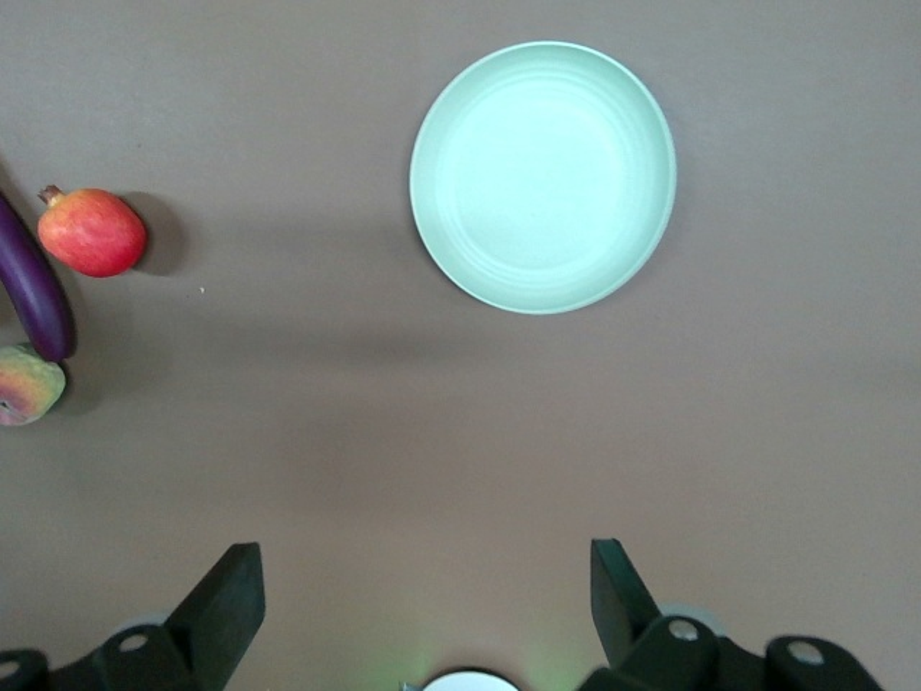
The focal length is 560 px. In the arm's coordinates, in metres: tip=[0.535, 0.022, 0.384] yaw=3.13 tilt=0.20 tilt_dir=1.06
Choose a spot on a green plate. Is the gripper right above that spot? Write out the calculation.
Green plate: pixel (544, 174)
Where the gripper would land: (487, 295)
Gap right in the picture ≈ 0.050 m
Gap up in the picture ≈ 0.108 m
Picture right, in the arm's axes = (cos(yaw), sin(yaw)) = (cos(3.13), sin(3.13)) = (-1.000, 0.012)
Picture up, in the arm's axes = (-sin(yaw), cos(yaw)) = (-0.012, -1.000)
Move = gap right × picture right + gap up × picture up = 0.050 × (-1.000, 0.012) + 0.108 × (-0.012, -1.000) = (-0.051, -0.107) m
Target = tip + move = (0.535, 0.022) + (-0.051, -0.107) = (0.484, -0.085) m
Distance to move = √((-0.051)² + (-0.107)²) = 0.119 m
Lined up (within 0.02 m)? 0.119 ≥ 0.02, so no
